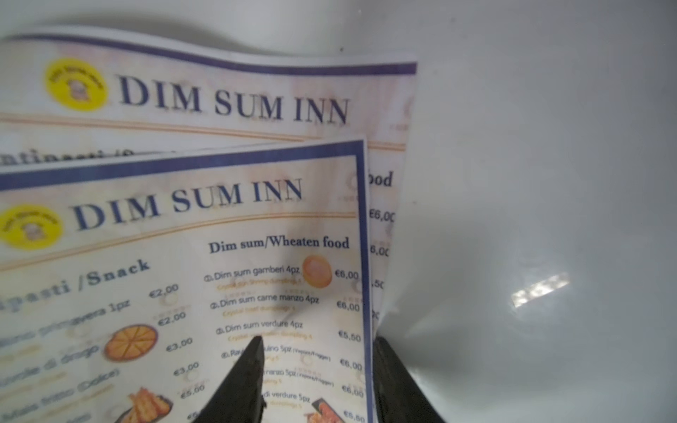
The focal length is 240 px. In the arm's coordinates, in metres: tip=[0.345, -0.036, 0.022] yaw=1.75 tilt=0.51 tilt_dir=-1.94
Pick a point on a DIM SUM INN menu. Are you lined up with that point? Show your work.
DIM SUM INN menu: at (165, 256)
Going straight down, the gripper lands at: (331, 341)
Error right in the image ~ -0.051 m
Error up in the image ~ 0.037 m
Image right, in the arm's axes = (cos(yaw), sin(yaw)) = (cos(1.75), sin(1.75)) = (-0.178, 0.984)
Image up, in the arm's axes = (-sin(yaw), cos(yaw)) = (-0.984, -0.178)
Move = error right * image right + error up * image up = -0.051 * (-0.178, 0.984) + 0.037 * (-0.984, -0.178) = (-0.027, -0.057) m
Target = tip + move = (0.345, -0.036) + (-0.027, -0.057) = (0.318, -0.093) m
Length of the move = sqrt((-0.027)**2 + (-0.057)**2) = 0.063 m
Lined up (within 0.02 m)? 0.063 >= 0.02, so no
